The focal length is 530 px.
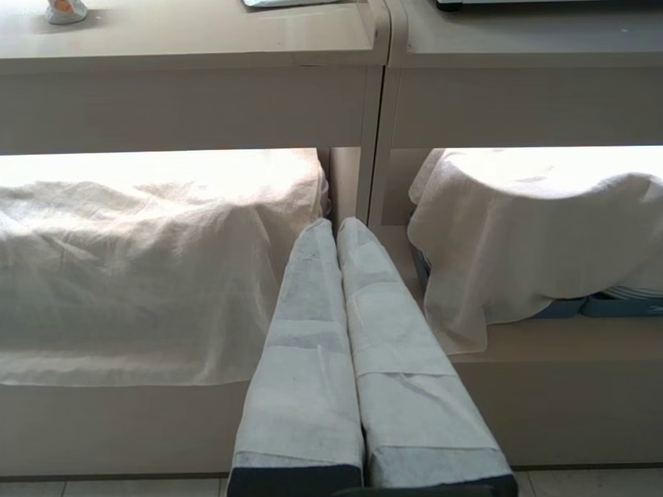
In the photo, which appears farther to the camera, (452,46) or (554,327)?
(554,327)

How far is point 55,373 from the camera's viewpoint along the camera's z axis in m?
0.792

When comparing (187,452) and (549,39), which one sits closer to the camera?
(549,39)

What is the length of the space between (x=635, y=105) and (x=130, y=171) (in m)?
0.690

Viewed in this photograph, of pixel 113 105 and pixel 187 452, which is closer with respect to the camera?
pixel 113 105

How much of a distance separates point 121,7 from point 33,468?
91.5 centimetres

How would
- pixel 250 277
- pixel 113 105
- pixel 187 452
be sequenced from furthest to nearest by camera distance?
1. pixel 187 452
2. pixel 250 277
3. pixel 113 105

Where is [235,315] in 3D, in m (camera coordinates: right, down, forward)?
(-0.149, 0.104, 0.805)

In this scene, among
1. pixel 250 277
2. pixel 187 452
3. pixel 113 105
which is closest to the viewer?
pixel 113 105

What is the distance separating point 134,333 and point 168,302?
8.1 cm

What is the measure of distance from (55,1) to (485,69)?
0.434 m

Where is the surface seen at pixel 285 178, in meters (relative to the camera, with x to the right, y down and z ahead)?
(-0.073, -0.110, 0.825)

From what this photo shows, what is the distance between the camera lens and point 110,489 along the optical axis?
1049 mm

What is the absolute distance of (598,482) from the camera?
1.139 m

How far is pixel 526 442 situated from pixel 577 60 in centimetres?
78.5

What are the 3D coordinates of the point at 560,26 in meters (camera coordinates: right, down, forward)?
(0.233, -0.227, 0.561)

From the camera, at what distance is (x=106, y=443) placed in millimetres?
953

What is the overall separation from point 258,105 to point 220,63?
0.057m

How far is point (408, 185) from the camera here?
1.017 metres

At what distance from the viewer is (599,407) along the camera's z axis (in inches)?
38.41

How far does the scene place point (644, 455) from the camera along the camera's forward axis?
1.118m

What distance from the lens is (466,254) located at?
0.846 m

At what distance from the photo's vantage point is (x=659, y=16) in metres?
0.585
